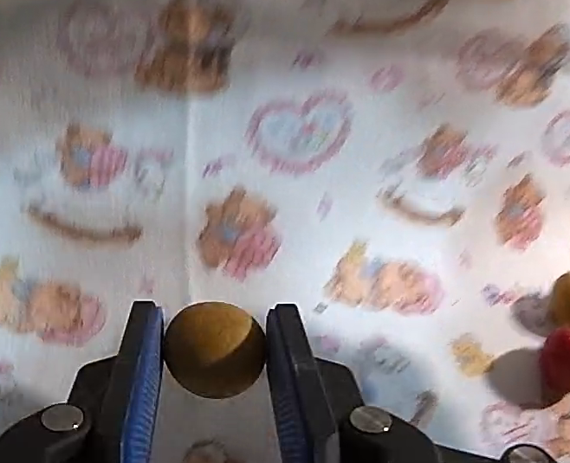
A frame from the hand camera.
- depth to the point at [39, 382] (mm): 156
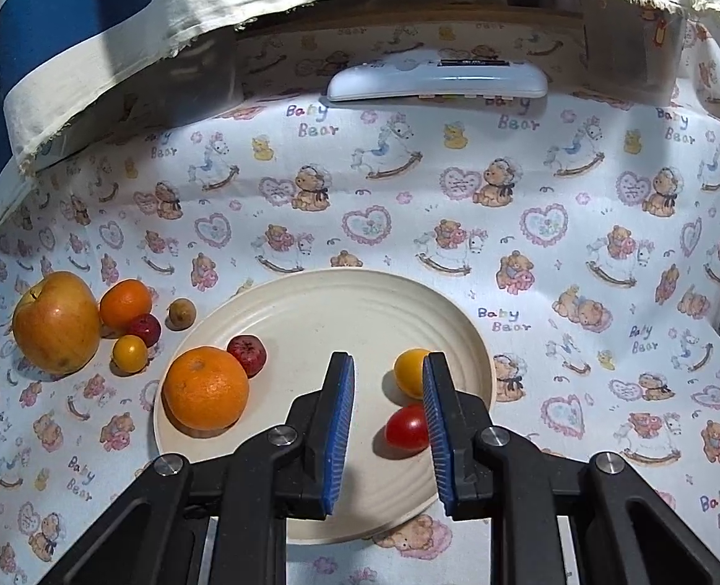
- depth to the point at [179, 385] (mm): 183
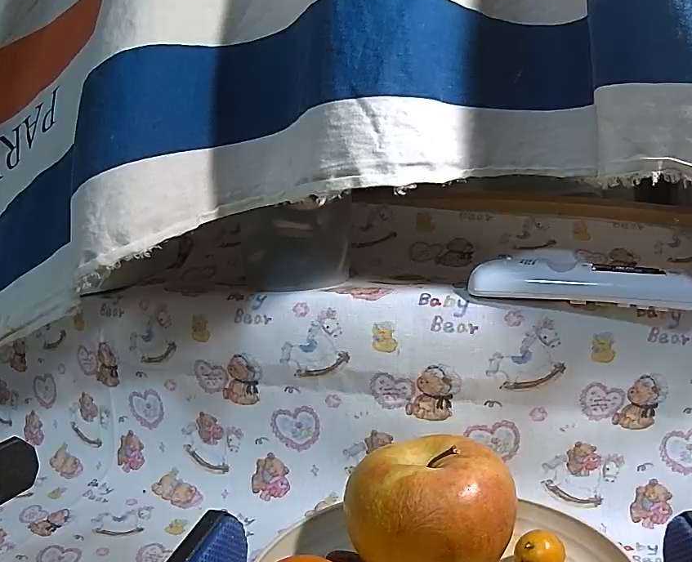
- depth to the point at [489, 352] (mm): 284
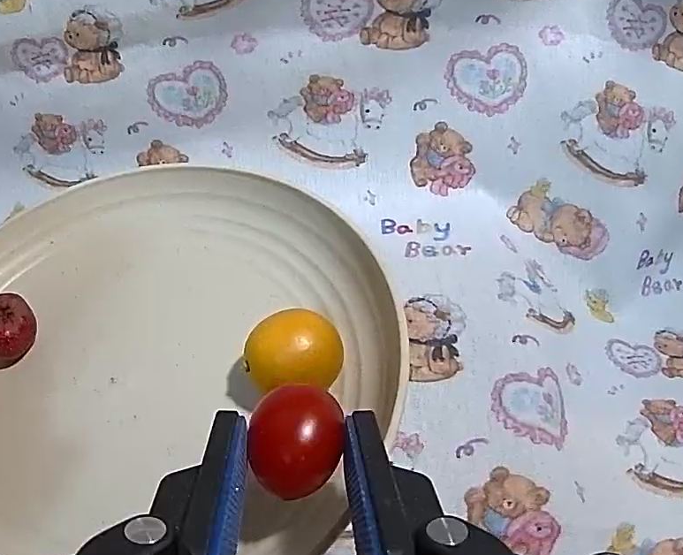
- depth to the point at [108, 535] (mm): 69
